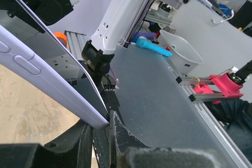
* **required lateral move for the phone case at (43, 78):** Left.
